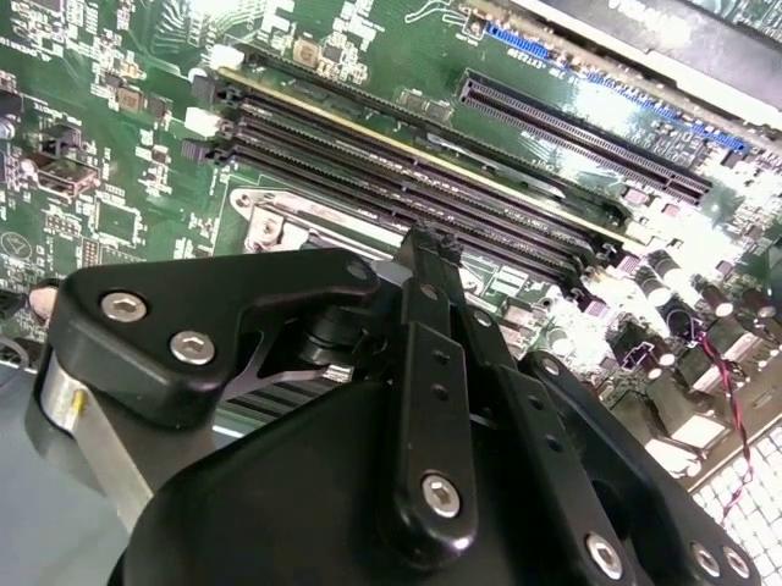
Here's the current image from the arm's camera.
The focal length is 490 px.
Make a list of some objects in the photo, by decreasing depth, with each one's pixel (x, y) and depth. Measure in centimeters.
green motherboard: [95, 169], 17.9 cm
red and black wire: [722, 365], 17.6 cm

